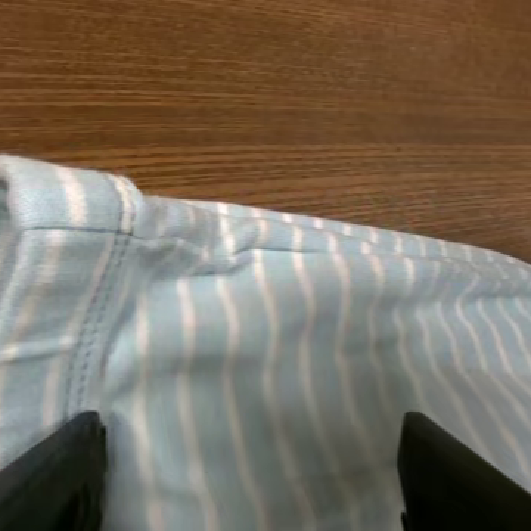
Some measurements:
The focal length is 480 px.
**Question:** Compute the depth of the garment at (250, 329) in camera coordinates. Use inches. Just the number.
**Answer:** 4.8

